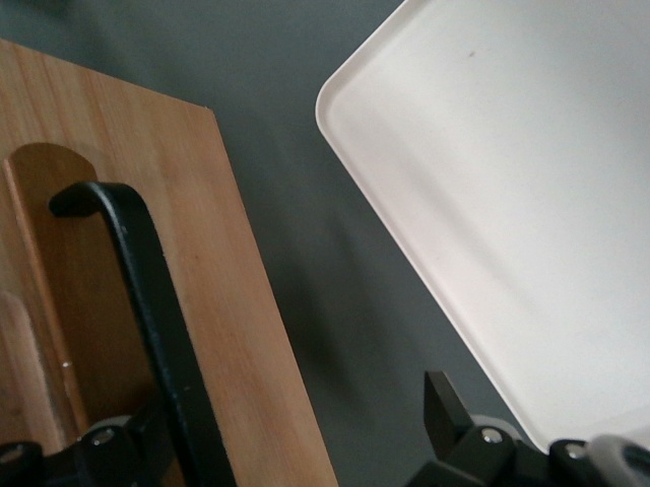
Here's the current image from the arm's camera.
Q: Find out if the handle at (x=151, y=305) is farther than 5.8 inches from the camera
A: No
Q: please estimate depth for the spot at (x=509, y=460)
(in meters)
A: Approx. 0.089 meters
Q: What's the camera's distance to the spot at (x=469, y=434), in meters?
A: Approx. 0.096 meters
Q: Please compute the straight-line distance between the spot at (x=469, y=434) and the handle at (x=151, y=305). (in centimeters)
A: Approx. 9.1 centimeters
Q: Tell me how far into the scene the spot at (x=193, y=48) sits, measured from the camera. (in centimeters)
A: Approx. 44.1 centimeters
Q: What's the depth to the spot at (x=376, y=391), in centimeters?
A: Approx. 37.9 centimeters
